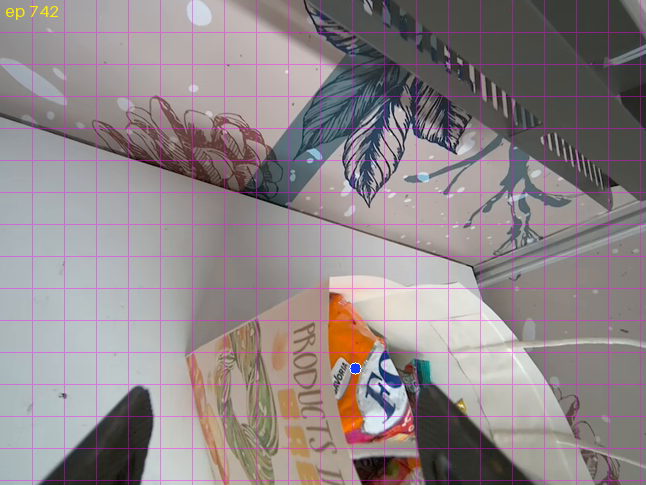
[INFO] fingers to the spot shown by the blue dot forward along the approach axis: 6.8 cm
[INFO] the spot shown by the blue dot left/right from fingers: 4.2 cm right
